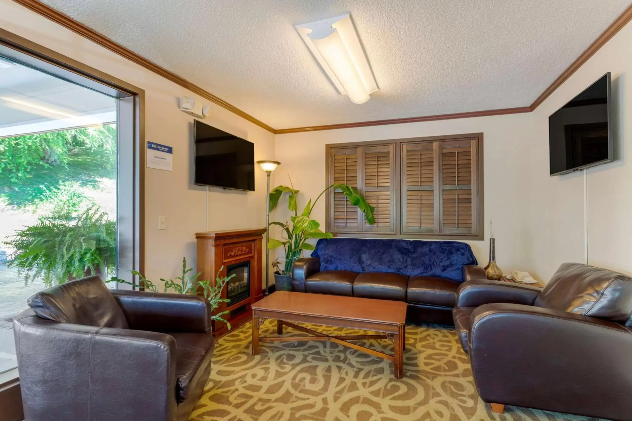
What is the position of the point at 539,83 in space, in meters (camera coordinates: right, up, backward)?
(2.21, 1.25, -2.97)

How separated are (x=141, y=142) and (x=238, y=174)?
1289mm

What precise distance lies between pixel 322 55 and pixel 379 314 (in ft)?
6.68

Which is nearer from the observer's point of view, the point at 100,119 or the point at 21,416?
the point at 21,416

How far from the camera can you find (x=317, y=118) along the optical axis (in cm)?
411

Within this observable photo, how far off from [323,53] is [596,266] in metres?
2.68

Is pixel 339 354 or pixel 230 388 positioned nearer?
pixel 230 388

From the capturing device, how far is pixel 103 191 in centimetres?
240

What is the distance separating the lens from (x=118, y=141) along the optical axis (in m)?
2.47

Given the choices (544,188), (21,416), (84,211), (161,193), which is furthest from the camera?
(544,188)

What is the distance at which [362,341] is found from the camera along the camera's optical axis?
2.76 meters

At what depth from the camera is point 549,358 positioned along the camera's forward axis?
1.59 meters

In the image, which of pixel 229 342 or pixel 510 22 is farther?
pixel 229 342

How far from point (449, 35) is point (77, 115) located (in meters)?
2.81

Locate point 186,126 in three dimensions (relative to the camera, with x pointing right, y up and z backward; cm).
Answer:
(-129, 83, -296)

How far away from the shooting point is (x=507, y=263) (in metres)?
3.74

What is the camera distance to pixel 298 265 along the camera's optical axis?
3.56 meters

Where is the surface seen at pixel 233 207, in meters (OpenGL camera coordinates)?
(-1.02, 0.03, -3.70)

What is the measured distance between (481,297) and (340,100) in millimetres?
2428

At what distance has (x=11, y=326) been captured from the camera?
189cm

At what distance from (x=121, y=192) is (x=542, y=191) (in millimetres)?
4181

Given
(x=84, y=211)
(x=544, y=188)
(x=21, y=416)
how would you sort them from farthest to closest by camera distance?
(x=544, y=188), (x=84, y=211), (x=21, y=416)

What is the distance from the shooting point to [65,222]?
82.9 inches
